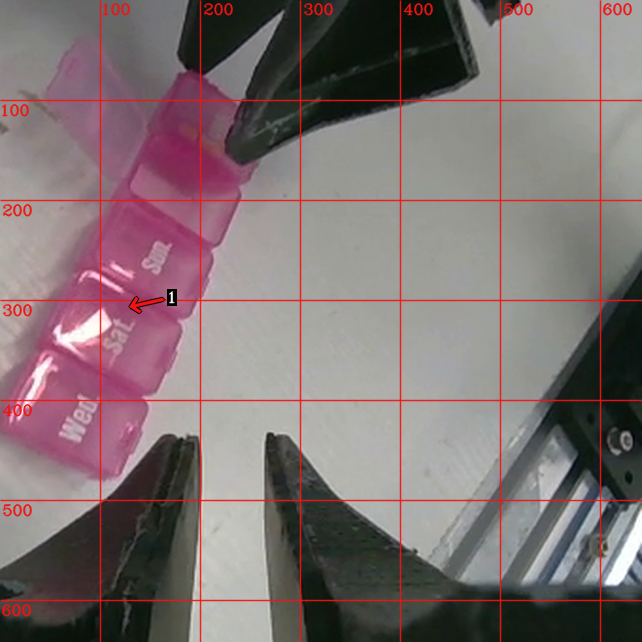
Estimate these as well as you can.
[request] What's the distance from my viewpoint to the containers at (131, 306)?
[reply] 23.6 cm
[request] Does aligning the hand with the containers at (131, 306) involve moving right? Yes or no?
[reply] No
